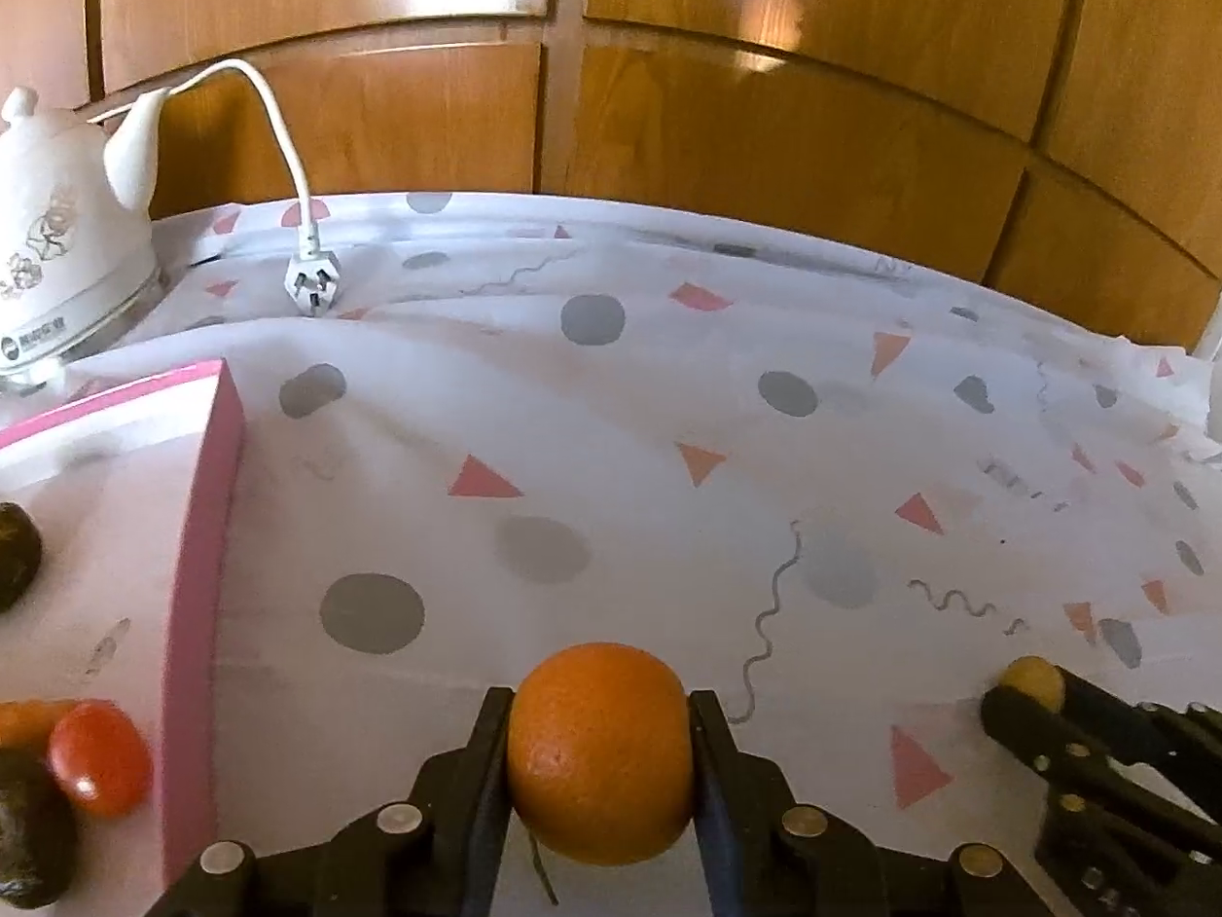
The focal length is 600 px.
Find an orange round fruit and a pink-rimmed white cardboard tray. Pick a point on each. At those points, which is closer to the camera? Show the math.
Orange round fruit: at (600, 771), depth ≈ 8.9 cm
Pink-rimmed white cardboard tray: at (125, 477), depth ≈ 18.7 cm
Compare the depths: 8.9 < 18.7
Closer to the camera: orange round fruit
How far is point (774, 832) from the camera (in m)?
0.073
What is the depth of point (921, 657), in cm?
18.1
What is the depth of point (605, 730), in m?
0.092
